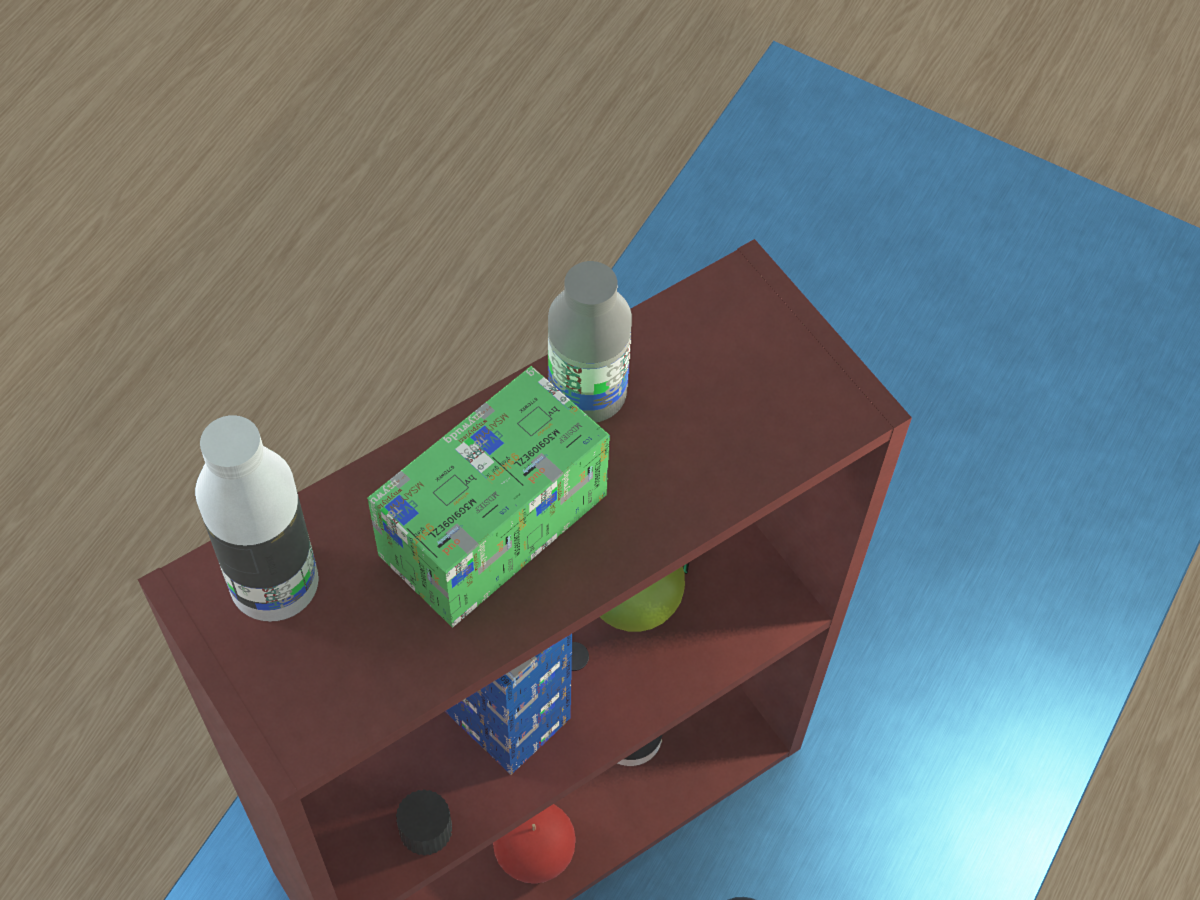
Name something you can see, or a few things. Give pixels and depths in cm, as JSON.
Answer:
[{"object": "cap", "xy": [424, 822], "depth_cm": 123.2}, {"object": "box", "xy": [490, 495], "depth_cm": 99.1}]

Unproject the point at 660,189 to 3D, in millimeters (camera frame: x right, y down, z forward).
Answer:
(94, -403, 2774)

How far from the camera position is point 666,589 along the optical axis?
1295mm

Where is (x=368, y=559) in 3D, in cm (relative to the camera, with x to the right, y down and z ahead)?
(-13.6, 6.4, 105.1)

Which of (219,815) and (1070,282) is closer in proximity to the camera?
(1070,282)

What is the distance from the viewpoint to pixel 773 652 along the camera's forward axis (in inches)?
52.53

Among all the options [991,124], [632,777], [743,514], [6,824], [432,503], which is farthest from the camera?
[991,124]

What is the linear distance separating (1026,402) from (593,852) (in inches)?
25.14

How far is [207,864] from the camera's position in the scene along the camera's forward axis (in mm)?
1546

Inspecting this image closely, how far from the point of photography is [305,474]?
8.235 ft

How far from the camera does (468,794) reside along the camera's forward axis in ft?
4.182

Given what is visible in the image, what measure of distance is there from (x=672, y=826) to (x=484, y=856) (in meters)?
0.165

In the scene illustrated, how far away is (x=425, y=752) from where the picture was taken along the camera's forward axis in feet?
4.231

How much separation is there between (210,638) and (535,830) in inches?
21.06

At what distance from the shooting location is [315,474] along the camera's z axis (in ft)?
8.236

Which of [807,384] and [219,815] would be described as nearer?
[807,384]

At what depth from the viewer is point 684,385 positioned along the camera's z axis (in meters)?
1.116

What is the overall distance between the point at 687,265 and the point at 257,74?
49.39 inches
